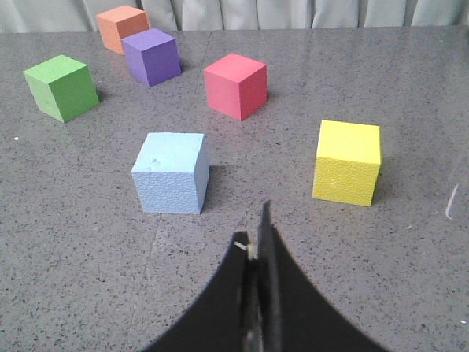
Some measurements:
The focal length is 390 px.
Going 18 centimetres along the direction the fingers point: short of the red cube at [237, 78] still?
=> yep
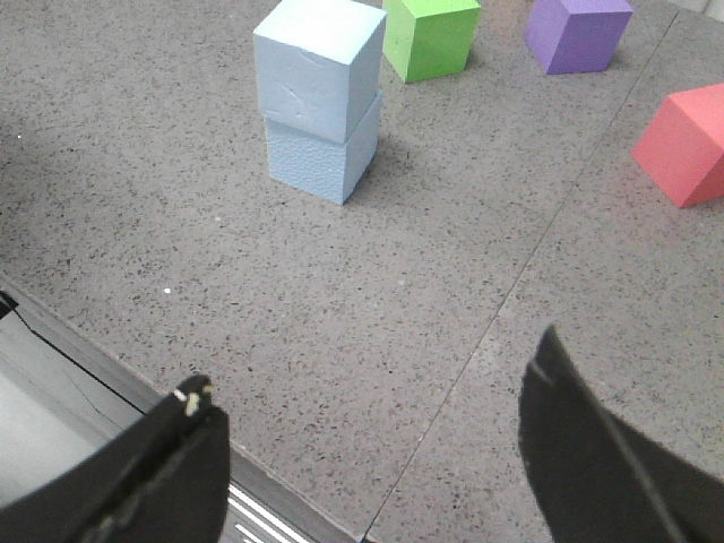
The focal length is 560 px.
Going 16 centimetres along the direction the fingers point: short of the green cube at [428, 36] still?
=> yep
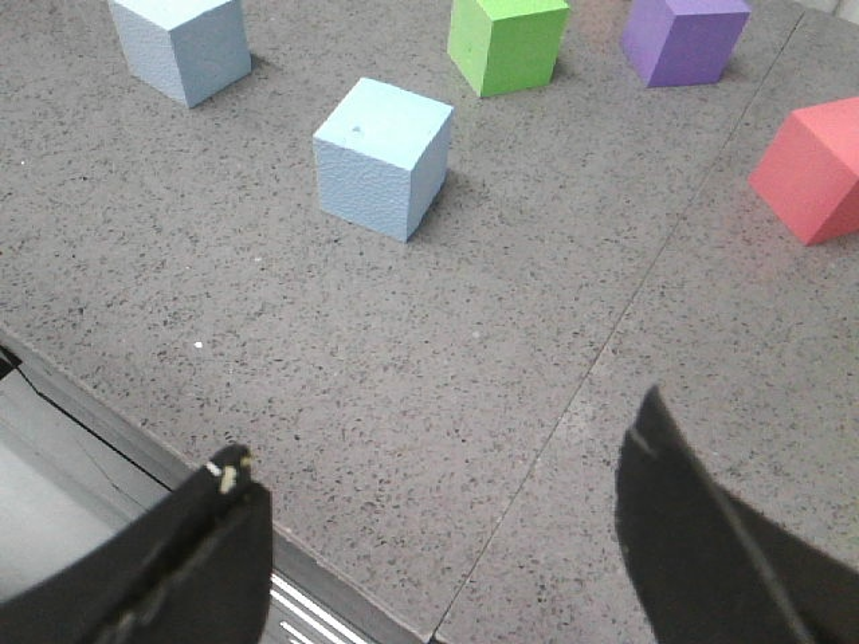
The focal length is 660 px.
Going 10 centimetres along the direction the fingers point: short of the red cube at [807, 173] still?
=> yep
